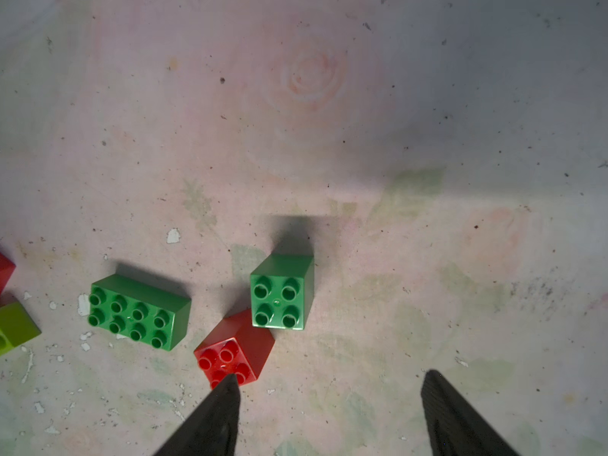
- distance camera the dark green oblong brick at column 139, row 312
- 19.7 cm
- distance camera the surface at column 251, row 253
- 19.3 cm
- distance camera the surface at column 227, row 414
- 8.3 cm
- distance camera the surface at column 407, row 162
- 16.1 cm
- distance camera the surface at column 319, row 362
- 19.9 cm
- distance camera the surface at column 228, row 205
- 19.0 cm
